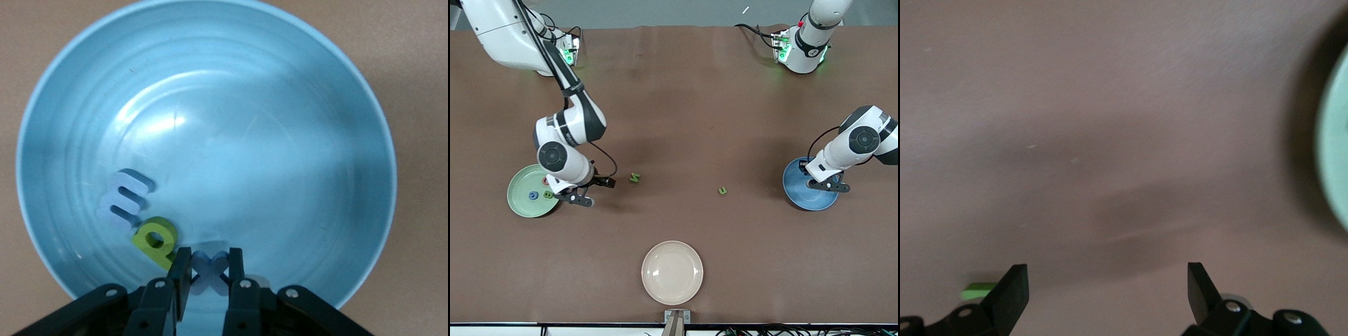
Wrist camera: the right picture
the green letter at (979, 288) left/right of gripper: left
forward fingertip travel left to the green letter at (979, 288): 0.044 m
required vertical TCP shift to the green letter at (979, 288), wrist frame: 0.040 m down
